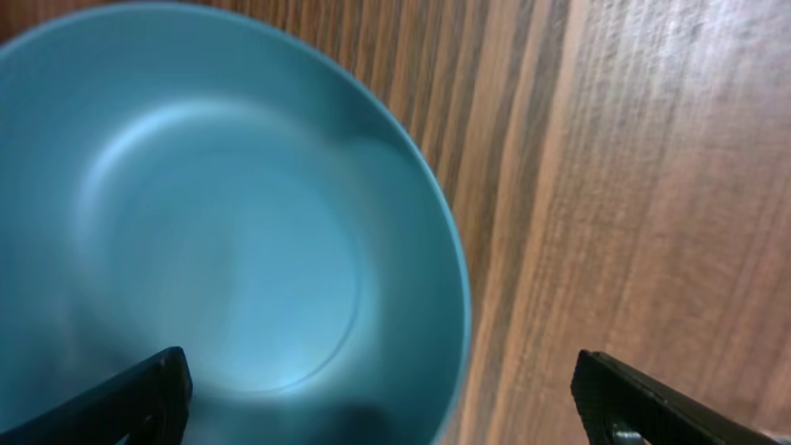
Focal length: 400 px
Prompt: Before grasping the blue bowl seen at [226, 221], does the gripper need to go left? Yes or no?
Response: Yes.

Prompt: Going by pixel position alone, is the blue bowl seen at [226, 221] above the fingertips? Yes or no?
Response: Yes.

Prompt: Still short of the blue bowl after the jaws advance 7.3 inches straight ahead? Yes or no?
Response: No.

